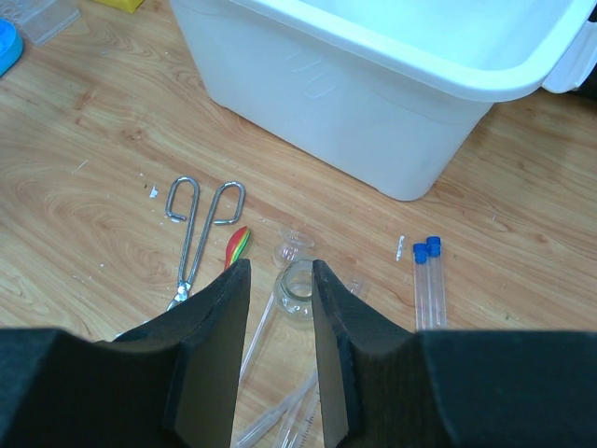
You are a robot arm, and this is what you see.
Query: What's the distance to the surface at (416, 281) from the camera position in centimeters? Answer in JSON.
Result: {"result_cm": 32.6}
Query: Which is nearer to the camera, would you say: the surface at (327, 83) or the surface at (358, 268)? Answer in JSON.
Result: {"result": "surface at (327, 83)"}
Query: If you measured straight from the surface at (339, 338) to the surface at (327, 83) with a ruler, what would you get in centimeters? Answer in JSON.
Result: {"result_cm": 23.7}
Query: Estimate the true distance between the surface at (355, 261) and the surface at (419, 232). Answer in centimeters. Answer in JSON.
Result: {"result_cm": 6.9}
Query: Which is further into the scene, the surface at (419, 232) or the surface at (339, 338)? Answer in JSON.
Result: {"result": "surface at (419, 232)"}
Query: How far away does the surface at (355, 261) sit from the point where this was shot in centimeters? Answer in JSON.
Result: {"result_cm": 33.8}
Query: So how far away from us is the surface at (541, 196) in this picture in centimeters? Answer in JSON.
Result: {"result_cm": 36.2}
